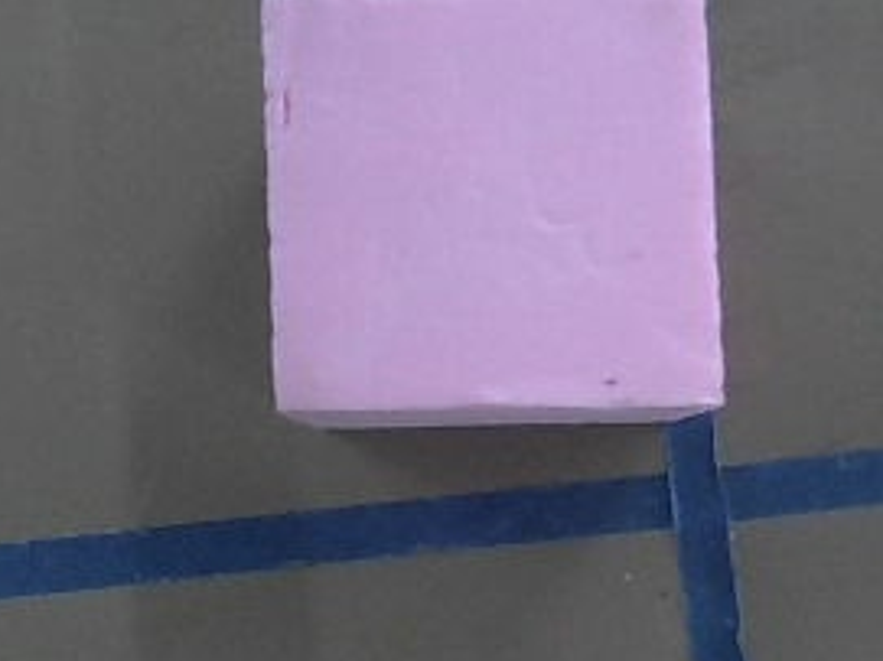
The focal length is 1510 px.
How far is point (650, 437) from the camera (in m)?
0.27
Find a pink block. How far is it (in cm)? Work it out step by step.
Position in the image: (487, 151)
Opposite edges: (271, 211), (711, 198)
Apparent size = √((711 - 271)² + (211 - 198)²) = 440 px
Actual size ≈ 6.2 cm
Distance = focal length · actual size / apparent size = 1510 · 6.2 / 440 = 21.3 cm
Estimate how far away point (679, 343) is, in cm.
21.0
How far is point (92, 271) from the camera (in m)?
0.27
